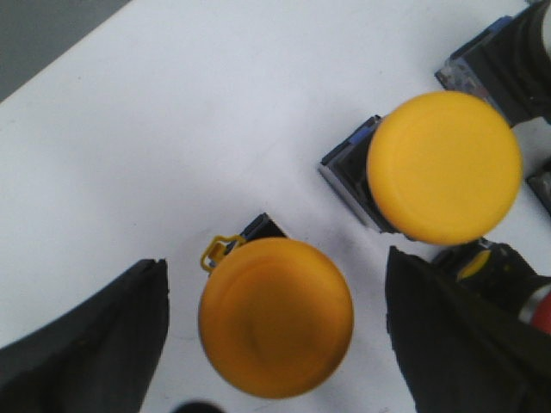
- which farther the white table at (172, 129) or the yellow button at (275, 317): white table
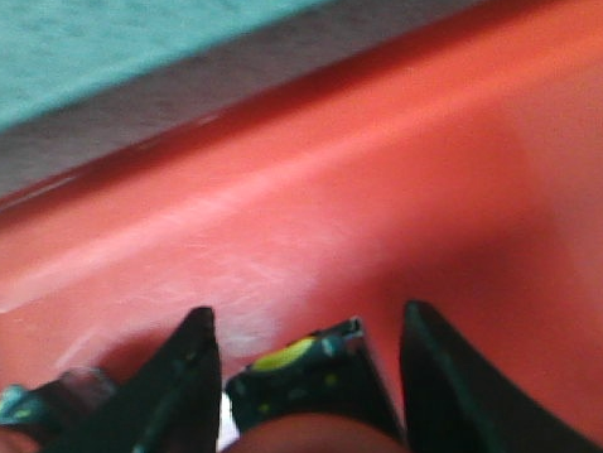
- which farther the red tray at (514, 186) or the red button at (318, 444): red tray
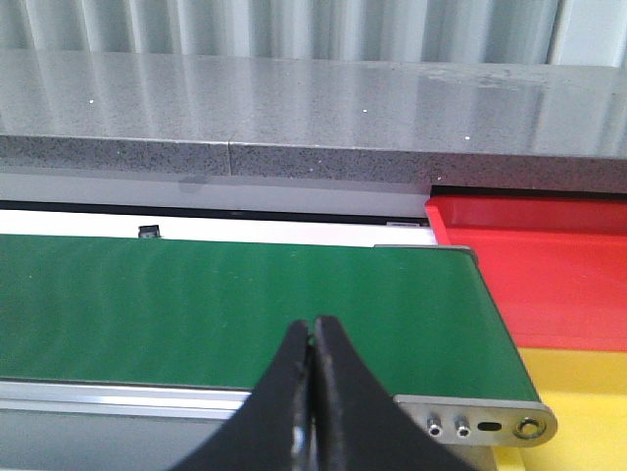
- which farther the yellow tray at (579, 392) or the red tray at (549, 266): red tray
